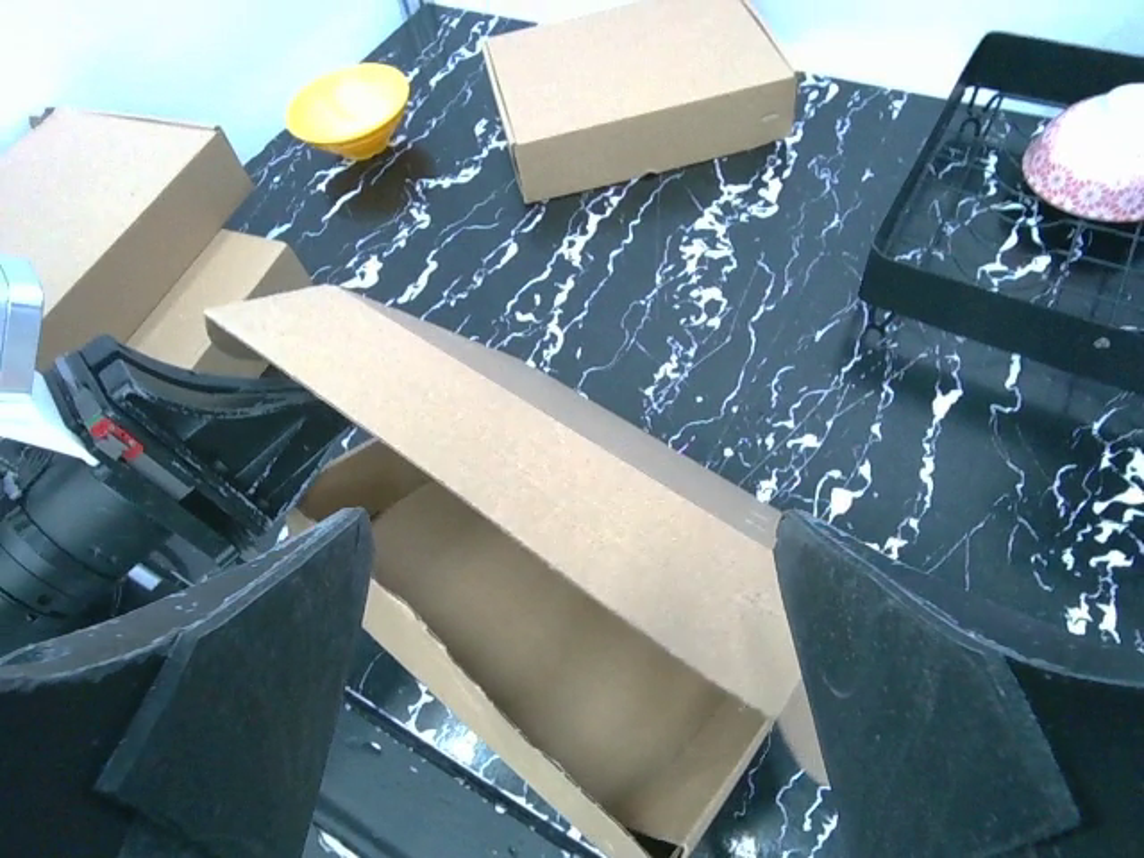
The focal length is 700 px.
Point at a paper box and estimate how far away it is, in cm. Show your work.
Position in the image: (621, 93)
Opposite edges: (503, 122), (782, 55)
Apparent size = √((782 − 503)² + (122 − 55)²) = 287 px
Actual size ≈ 25.6 cm
Distance = focal length × actual size ÷ apparent size = 700 × 25.6 ÷ 287 = 62.4 cm
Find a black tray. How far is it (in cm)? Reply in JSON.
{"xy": [975, 260], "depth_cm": 54.9}
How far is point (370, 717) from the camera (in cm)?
42.1
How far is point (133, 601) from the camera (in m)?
0.479
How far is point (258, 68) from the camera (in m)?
0.753
